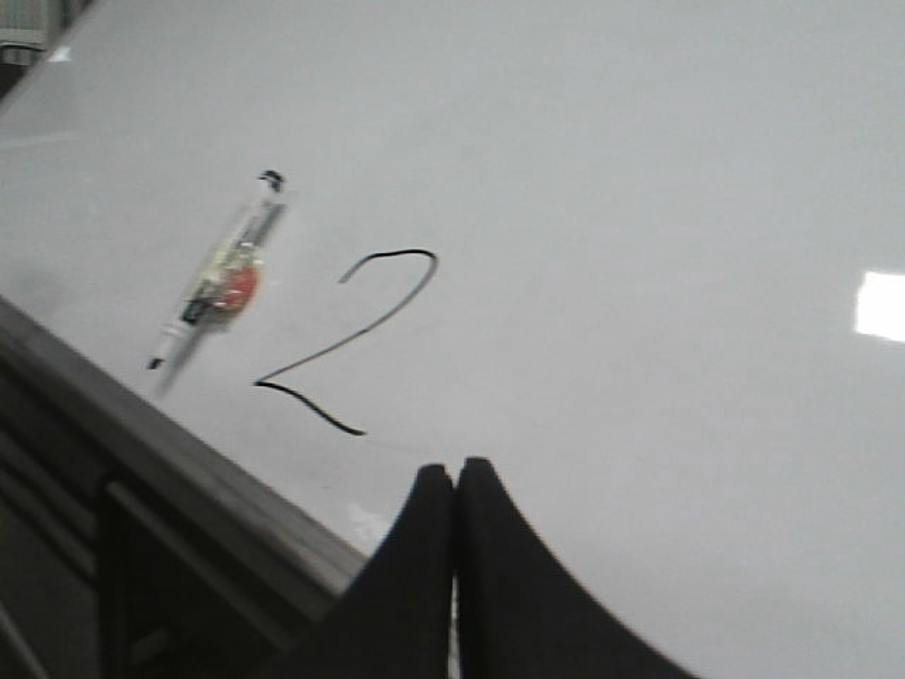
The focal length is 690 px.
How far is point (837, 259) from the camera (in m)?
0.280
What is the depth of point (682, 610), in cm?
24.2
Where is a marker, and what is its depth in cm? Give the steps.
Pixel: (224, 283)
Opposite edges: (203, 264), (251, 294)
Apparent size = sqrt((251 - 203)**2 + (294 - 264)**2) = 57 px
Actual size ~ 3.2 cm
Depth = focal length * actual size / apparent size = 690 * 3.2 / 57 = 38.7 cm
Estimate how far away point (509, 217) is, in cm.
36.5
